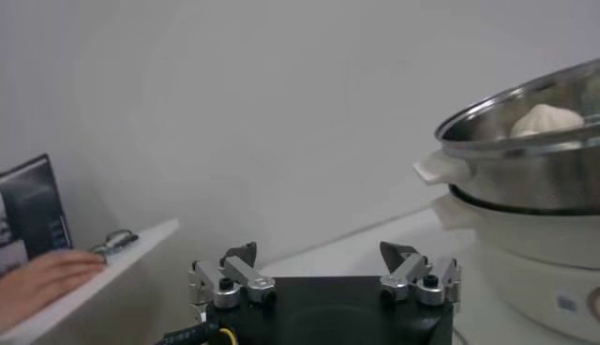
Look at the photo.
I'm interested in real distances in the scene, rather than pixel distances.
| the point at [301, 260] ↔ the point at [138, 69] distance | 57.7 cm. |
| measured depth of the point at [138, 69] | 70.5 cm. |
| the point at [266, 114] camera range | 69.8 cm. |
